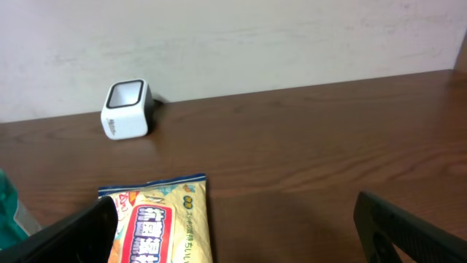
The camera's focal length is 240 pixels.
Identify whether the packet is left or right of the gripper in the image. left
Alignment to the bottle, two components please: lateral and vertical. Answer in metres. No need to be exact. left by 0.19 m, down by 0.10 m
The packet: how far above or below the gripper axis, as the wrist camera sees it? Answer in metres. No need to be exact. down by 0.12 m
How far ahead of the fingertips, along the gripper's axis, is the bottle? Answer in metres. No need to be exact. 0.08 m
